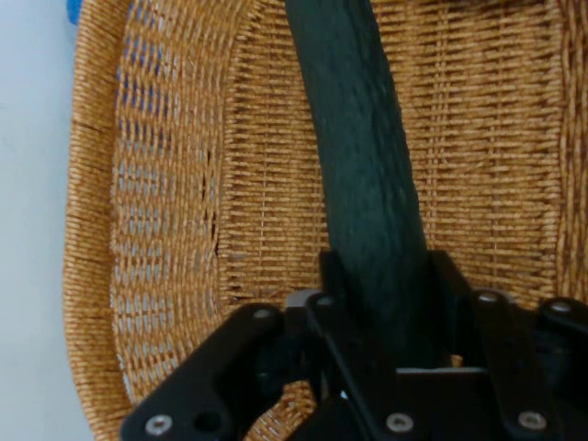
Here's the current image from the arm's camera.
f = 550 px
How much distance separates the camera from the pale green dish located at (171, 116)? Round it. Not in view
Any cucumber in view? Yep
